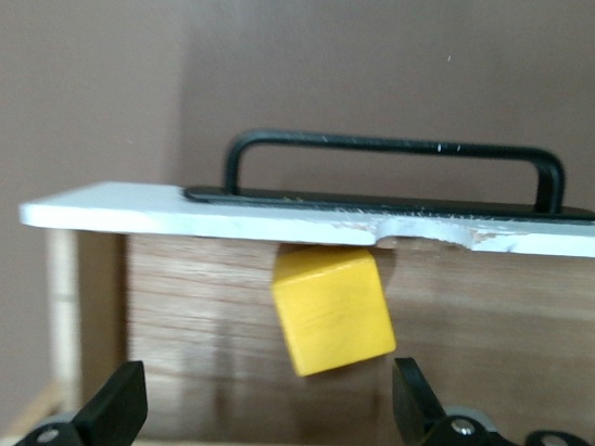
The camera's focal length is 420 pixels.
- For the surface at (273, 204) and the smooth wooden drawer at (219, 310), which is farther from the camera? Format: JSON
- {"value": "smooth wooden drawer at (219, 310)"}
- How much further from the camera does the surface at (35, 139) appear to be than the surface at (471, 207) in centimetres? Format: JSON
- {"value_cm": 14.1}
- How far off is the surface at (405, 68) from whoever took this picture in centimetres? Format: JSON
- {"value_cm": 33.8}
- Guess how far the surface at (372, 127) is from the lens. Report lengths in centimetres. Format: JSON
- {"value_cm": 35.0}
- Looking at this photo, what's the depth of the surface at (416, 162) in centimetres? Format: JSON
- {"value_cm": 35.8}
- What's the depth of the surface at (503, 431) in this frame in centimetres? Format: JSON
- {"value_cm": 27.7}
- How far apart are the surface at (405, 68) and the smooth wooden drawer at (219, 310) in real space, point to point in centimetres? Format: JSON
- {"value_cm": 23.9}
